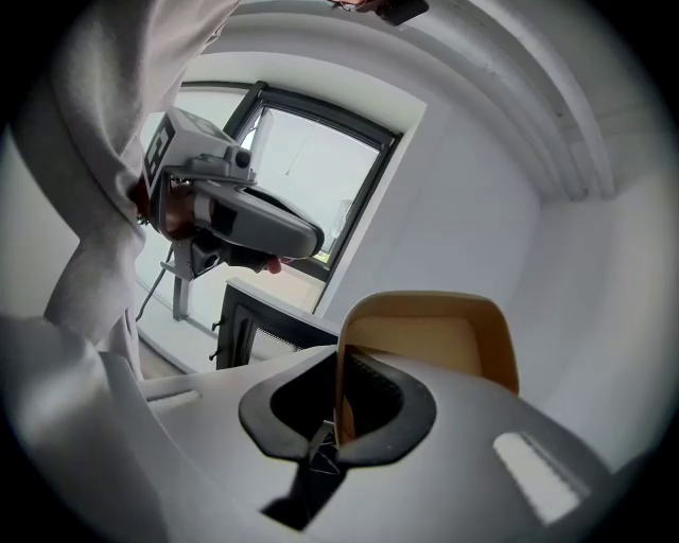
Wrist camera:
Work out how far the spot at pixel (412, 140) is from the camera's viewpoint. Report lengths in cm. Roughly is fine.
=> About 47 cm.
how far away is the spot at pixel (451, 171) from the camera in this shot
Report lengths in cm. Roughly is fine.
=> About 51 cm.
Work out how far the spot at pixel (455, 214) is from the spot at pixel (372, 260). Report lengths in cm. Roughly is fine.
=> About 40 cm.
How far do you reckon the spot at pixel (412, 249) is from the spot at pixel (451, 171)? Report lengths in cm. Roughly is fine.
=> About 37 cm.
